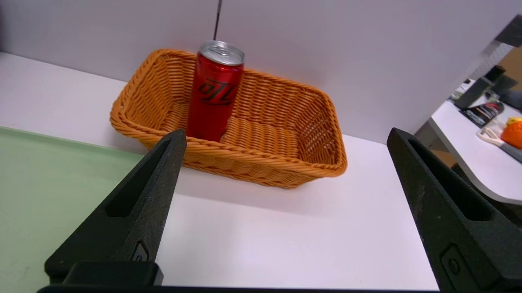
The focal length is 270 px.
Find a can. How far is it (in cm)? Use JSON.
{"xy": [220, 60], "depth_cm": 28.8}
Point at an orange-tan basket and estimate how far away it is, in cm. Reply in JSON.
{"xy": [276, 109], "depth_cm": 46.3}
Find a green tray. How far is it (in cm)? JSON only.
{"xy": [60, 173], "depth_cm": 31.6}
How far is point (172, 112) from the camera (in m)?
0.428
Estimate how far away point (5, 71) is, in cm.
40.9
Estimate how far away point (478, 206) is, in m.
0.077
